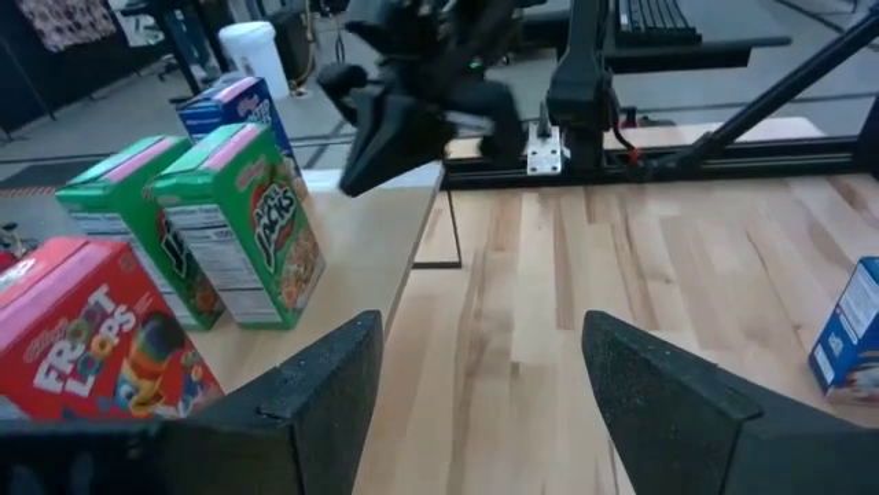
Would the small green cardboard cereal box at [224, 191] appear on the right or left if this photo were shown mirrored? Right
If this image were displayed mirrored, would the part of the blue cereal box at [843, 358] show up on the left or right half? Left
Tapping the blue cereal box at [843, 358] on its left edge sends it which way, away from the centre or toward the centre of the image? Away from the centre
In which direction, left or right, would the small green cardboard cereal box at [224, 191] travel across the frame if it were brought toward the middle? Right
